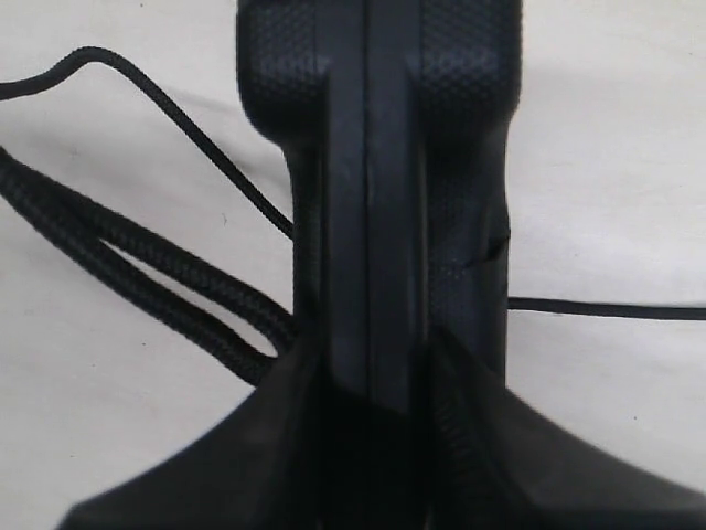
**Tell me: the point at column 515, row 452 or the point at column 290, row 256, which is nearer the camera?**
the point at column 515, row 452

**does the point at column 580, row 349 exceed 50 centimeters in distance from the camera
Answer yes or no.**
No.

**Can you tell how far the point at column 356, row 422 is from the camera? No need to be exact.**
The depth is 10 centimeters.

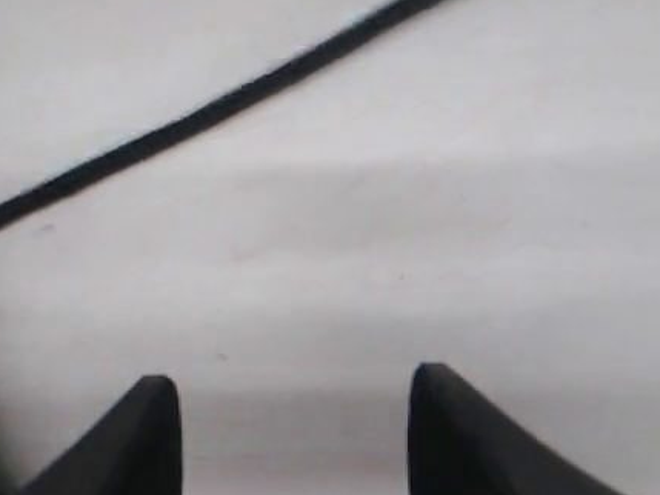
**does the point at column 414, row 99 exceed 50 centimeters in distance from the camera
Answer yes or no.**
No.

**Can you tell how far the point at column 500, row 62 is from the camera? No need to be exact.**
The depth is 22 centimeters.

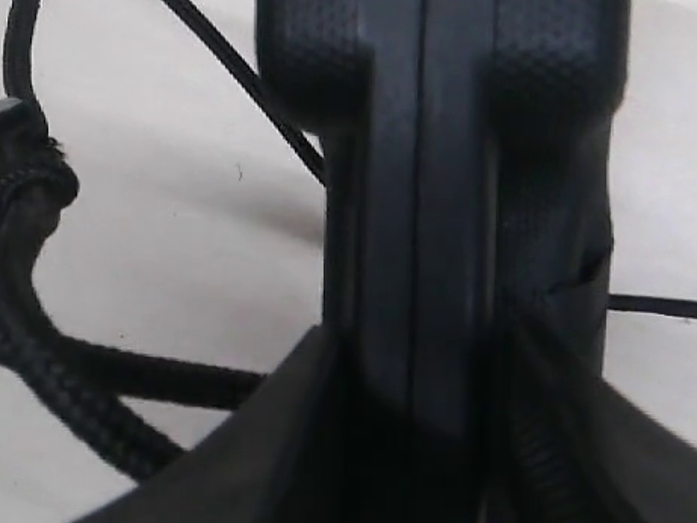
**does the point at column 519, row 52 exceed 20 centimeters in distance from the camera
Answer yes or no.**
No.

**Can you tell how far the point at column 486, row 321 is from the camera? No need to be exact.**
The depth is 11 centimeters.

